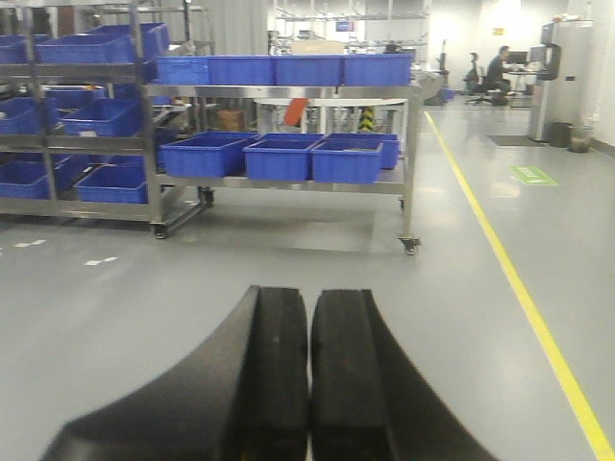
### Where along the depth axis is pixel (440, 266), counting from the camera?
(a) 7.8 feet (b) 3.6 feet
a

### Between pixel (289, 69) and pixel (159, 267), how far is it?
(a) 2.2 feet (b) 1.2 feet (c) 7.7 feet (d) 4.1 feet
d

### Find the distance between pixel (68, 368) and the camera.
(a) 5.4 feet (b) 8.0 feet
a

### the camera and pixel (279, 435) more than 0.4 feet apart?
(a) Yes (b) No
b

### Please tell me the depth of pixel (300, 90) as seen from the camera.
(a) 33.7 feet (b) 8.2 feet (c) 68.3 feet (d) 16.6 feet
b

